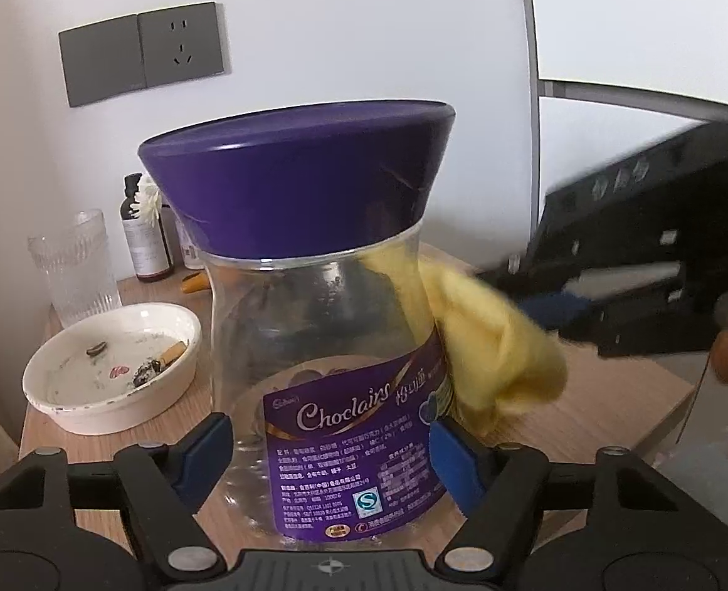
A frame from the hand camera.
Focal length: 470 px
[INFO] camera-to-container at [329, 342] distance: 14 centimeters
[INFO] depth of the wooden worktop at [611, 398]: 25 centimeters
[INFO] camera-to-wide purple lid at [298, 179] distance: 11 centimeters
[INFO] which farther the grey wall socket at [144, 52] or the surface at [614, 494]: the grey wall socket at [144, 52]
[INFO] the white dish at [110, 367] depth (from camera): 30 centimeters
